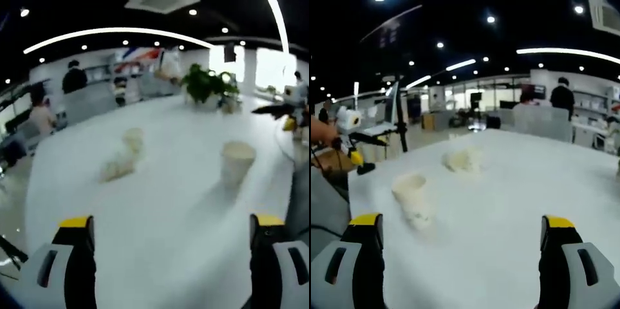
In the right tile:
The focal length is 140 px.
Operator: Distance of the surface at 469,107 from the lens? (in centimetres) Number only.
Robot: 535.7
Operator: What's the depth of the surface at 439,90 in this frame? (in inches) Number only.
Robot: 209.4
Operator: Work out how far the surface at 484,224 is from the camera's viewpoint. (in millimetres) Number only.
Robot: 254
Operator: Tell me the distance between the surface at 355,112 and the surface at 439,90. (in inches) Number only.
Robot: 225.7
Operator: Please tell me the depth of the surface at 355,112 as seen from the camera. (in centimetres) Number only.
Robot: 28.7
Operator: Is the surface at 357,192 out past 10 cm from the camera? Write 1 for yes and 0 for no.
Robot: 1
